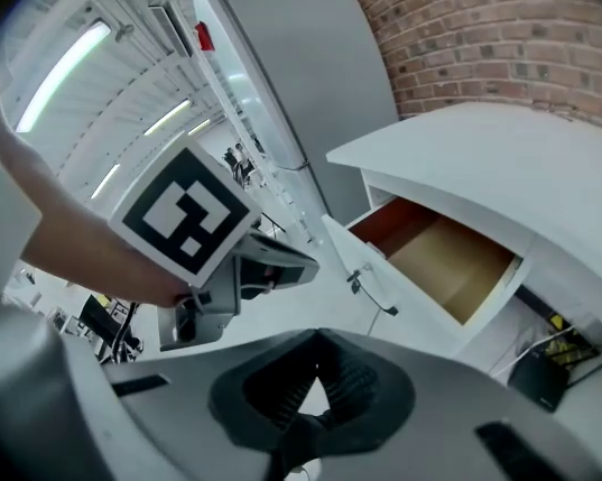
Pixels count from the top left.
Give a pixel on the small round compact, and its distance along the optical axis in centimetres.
small round compact not visible
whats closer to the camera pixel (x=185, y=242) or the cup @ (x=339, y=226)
no cup in view
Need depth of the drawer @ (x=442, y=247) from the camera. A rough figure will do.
31 centimeters
